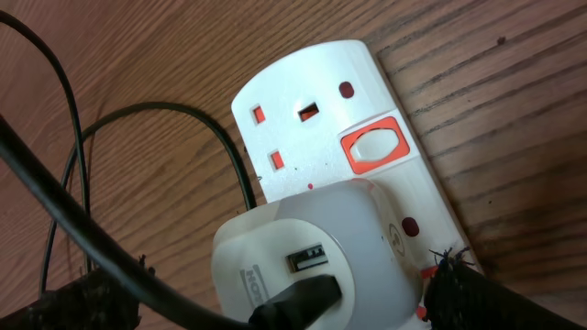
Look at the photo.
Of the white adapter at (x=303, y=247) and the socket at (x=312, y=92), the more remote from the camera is the socket.
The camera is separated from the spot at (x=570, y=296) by 102 millimeters.
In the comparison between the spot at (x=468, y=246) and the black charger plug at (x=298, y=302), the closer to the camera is the black charger plug at (x=298, y=302).
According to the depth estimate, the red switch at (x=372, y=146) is 110 millimeters from the camera.
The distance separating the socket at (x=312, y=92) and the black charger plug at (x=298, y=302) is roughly 79 millimeters.
